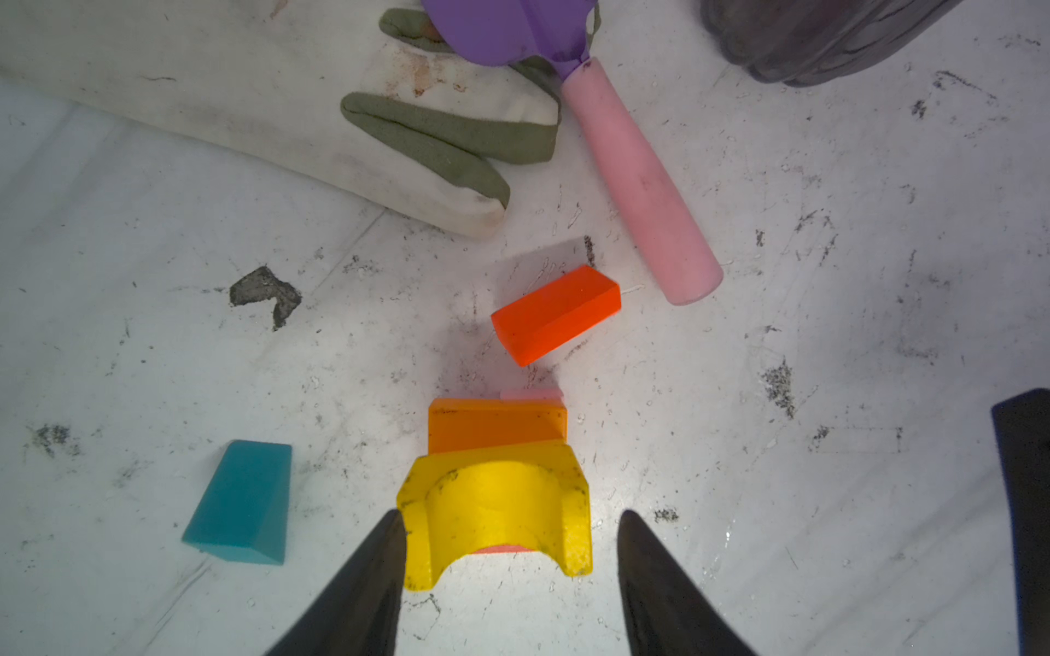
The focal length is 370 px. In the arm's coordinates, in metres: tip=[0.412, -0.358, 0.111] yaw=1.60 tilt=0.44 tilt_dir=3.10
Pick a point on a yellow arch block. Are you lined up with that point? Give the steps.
Yellow arch block: at (494, 499)
Where the gripper would land: (509, 482)
Offset right in the picture ≈ -0.005 m
Offset up in the picture ≈ -0.006 m
Picture right, in the arm's axes = (cos(yaw), sin(yaw)) = (cos(1.60), sin(1.60)) = (-0.029, 1.000)
Picture up, in the arm's axes = (-sin(yaw), cos(yaw)) = (-1.000, -0.029)
Move = offset right · picture right + offset up · picture up = -0.005 · (-0.029, 1.000) + (-0.006) · (-1.000, -0.029) = (0.006, -0.005) m
Target = tip + move = (0.412, -0.358) + (0.006, -0.005) = (0.418, -0.363) m
Distance to move = √(0.006² + (-0.005)²) = 0.008 m
Lined up (within 0.02 m)? 0.008 < 0.02, so yes
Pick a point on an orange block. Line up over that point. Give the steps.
Orange block: at (494, 422)
Where the gripper would land: (509, 482)
Offset right in the picture ≈ -0.006 m
Offset up in the picture ≈ 0.010 m
Picture right, in the arm's axes = (cos(yaw), sin(yaw)) = (cos(1.60), sin(1.60)) = (-0.029, 1.000)
Picture up, in the arm's axes = (-sin(yaw), cos(yaw)) = (-1.000, -0.029)
Move = offset right · picture right + offset up · picture up = -0.006 · (-0.029, 1.000) + 0.010 · (-1.000, -0.029) = (-0.010, -0.006) m
Target = tip + move = (0.412, -0.358) + (-0.010, -0.006) = (0.402, -0.364) m
Distance to move = √((-0.010)² + (-0.006)²) = 0.012 m
Lined up already (within 0.02 m)? 0.012 < 0.02, so yes
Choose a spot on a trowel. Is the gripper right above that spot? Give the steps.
Trowel: at (641, 187)
Where the gripper would land: (509, 482)
Offset right in the picture ≈ 0.054 m
Offset up in the picture ≈ 0.099 m
Picture right, in the arm's axes = (cos(yaw), sin(yaw)) = (cos(1.60), sin(1.60)) = (-0.029, 1.000)
Picture up, in the arm's axes = (-sin(yaw), cos(yaw)) = (-1.000, -0.029)
Move = offset right · picture right + offset up · picture up = 0.054 · (-0.029, 1.000) + 0.099 · (-1.000, -0.029) = (-0.101, 0.051) m
Target = tip + move = (0.412, -0.358) + (-0.101, 0.051) = (0.311, -0.307) m
Distance to move = √((-0.101)² + 0.051²) = 0.113 m
Lined up (within 0.02 m)? 0.113 ≥ 0.02, so no
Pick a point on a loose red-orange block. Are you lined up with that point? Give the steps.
Loose red-orange block: at (555, 315)
Where the gripper would land: (509, 482)
Offset right in the picture ≈ 0.020 m
Offset up in the picture ≈ 0.051 m
Picture right, in the arm's axes = (cos(yaw), sin(yaw)) = (cos(1.60), sin(1.60)) = (-0.029, 1.000)
Picture up, in the arm's axes = (-sin(yaw), cos(yaw)) = (-1.000, -0.029)
Move = offset right · picture right + offset up · picture up = 0.020 · (-0.029, 1.000) + 0.051 · (-1.000, -0.029) = (-0.052, 0.019) m
Target = tip + move = (0.412, -0.358) + (-0.052, 0.019) = (0.360, -0.339) m
Distance to move = √((-0.052)² + 0.019²) = 0.055 m
Lined up (within 0.02 m)? 0.055 ≥ 0.02, so no
